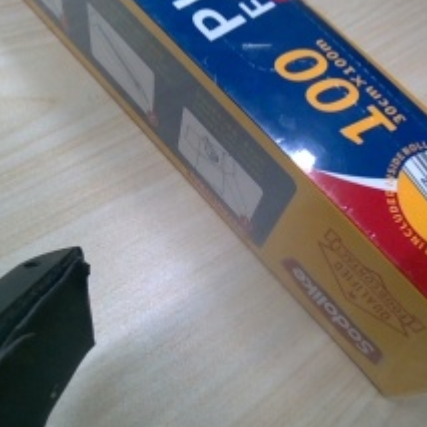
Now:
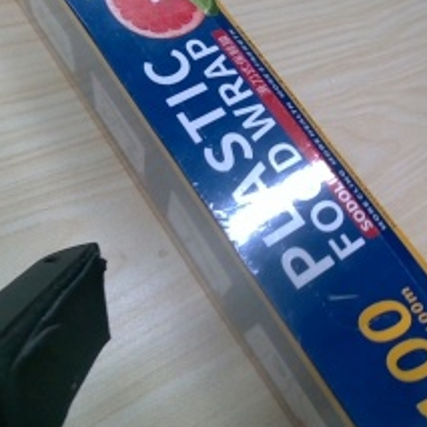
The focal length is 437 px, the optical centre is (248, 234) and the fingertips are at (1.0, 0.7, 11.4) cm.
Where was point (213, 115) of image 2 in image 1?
out of view
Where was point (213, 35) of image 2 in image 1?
out of view
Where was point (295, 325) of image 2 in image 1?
[211, 68]
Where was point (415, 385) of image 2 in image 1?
[337, 115]
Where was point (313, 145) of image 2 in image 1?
out of view
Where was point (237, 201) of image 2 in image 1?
out of view
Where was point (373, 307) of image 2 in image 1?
[289, 54]
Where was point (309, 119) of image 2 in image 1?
out of view
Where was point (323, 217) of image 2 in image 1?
out of view
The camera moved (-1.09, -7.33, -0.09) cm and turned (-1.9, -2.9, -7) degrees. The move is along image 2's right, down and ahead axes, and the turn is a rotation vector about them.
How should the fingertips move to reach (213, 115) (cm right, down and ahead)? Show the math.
Same point in image 1: out of view, so can't triangulate
Depth by eye ≈ 13.2 cm
Right of the camera = (x - centre x) * depth / focal length = (213 - 248) * 13.2 / 437 = -1.1 cm
Down from the camera = (y - centre y) * depth / focal length = (115 - 234) * 13.2 / 437 = -3.6 cm
From the fingertips = (right, down, depth) - fingertips = (-1.1, -3.6, 13.2) - (1.0, 0.7, 11.4) = (-2.1, -4.3, 1.8) cm
Would the fingertips close on that exact spot? no
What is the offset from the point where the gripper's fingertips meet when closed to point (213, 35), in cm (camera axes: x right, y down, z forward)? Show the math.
Same point in image 1: out of view, so can't triangulate
Depth by eye ≈ 14.2 cm
Right of the camera = (x - centre x) * depth / focal length = (213 - 248) * 14.2 / 437 = -1.1 cm
Down from the camera = (y - centre y) * depth / focal length = (35 - 234) * 14.2 / 437 = -6.5 cm
From the fingertips = (right, down, depth) - fingertips = (-1.1, -6.5, 14.2) - (1.0, 0.7, 11.4) = (-2.1, -7.2, 2.8) cm
Would the fingertips close on that exact spot? no
